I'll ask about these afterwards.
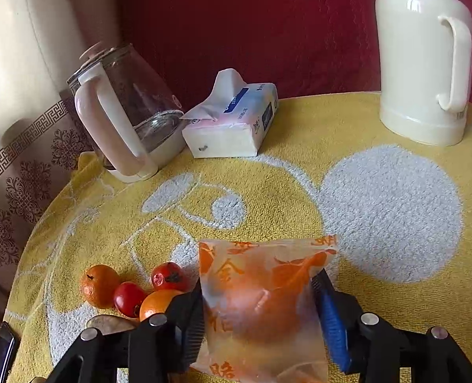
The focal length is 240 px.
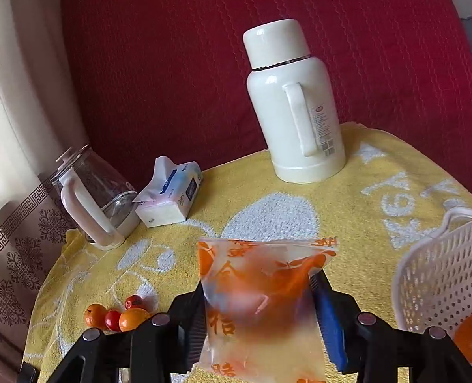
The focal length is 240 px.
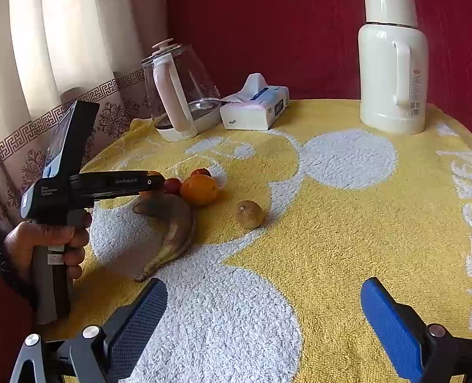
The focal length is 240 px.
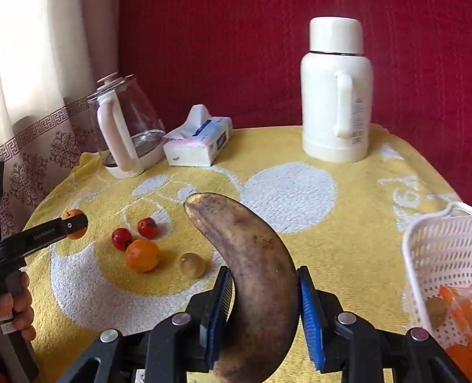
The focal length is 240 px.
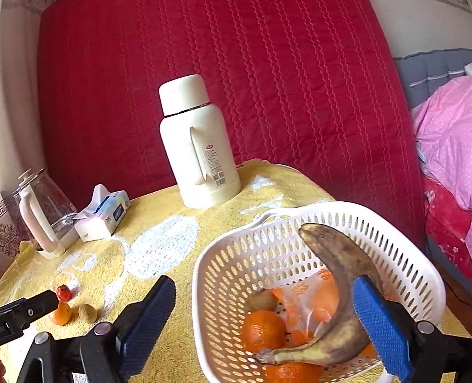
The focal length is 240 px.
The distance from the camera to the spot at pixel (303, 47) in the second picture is 28.3 centimetres.
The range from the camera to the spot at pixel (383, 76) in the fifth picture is 86.3 centimetres.
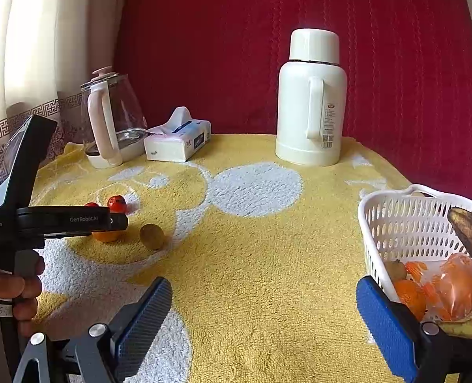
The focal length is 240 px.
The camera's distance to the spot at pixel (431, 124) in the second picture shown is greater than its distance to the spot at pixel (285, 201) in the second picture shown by 32.7 centimetres.
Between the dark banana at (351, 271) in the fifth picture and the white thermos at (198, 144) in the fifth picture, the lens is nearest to the dark banana.
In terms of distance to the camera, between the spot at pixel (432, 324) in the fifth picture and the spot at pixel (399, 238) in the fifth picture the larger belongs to the spot at pixel (399, 238) in the fifth picture.
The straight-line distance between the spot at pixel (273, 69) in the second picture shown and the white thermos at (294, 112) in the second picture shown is 7.4 centimetres.
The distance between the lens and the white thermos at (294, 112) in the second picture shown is 27.6 centimetres.
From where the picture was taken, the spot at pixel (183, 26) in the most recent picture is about 86.3 centimetres away.
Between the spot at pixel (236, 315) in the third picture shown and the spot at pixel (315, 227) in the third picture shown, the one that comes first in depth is the spot at pixel (236, 315) in the third picture shown.
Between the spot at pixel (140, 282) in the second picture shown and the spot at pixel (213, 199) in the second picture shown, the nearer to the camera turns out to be the spot at pixel (140, 282) in the second picture shown.
